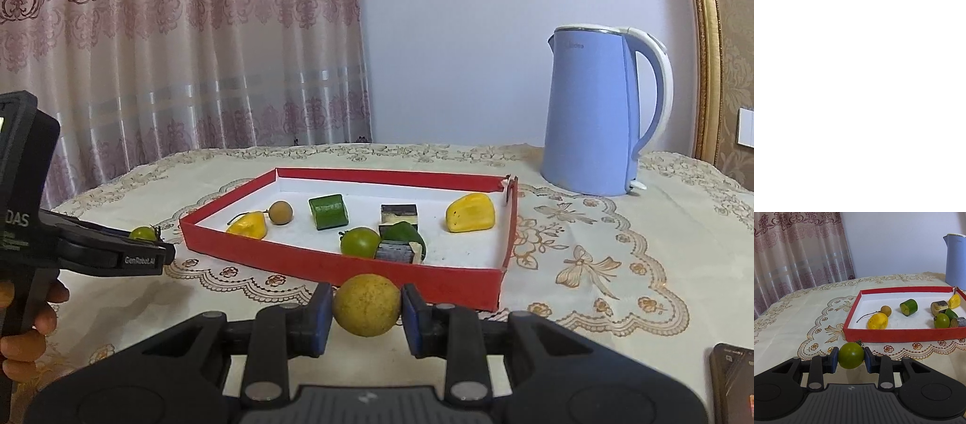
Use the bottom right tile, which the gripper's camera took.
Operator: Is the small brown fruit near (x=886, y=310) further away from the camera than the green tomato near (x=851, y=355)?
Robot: yep
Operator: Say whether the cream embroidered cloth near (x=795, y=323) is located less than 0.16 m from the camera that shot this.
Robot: nope
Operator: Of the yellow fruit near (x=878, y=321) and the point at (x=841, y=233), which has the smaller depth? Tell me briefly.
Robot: It's the yellow fruit near (x=878, y=321).
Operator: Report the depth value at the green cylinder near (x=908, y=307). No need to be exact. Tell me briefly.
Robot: 0.25 m.
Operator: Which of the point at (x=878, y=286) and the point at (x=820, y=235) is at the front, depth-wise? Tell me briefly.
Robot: the point at (x=878, y=286)
